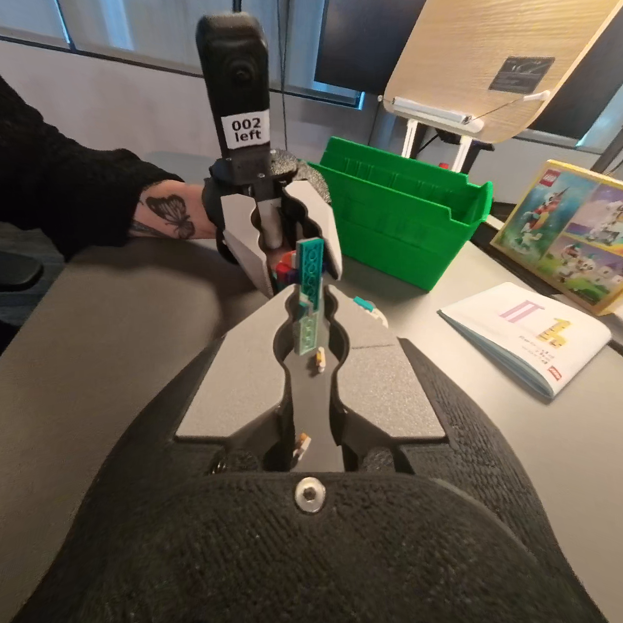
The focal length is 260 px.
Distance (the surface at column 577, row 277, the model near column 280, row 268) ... 45 centimeters.
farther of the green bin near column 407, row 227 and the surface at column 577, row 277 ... The surface at column 577, row 277.
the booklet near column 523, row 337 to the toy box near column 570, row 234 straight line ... 23 centimeters.
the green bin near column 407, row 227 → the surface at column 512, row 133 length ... 25 centimeters.
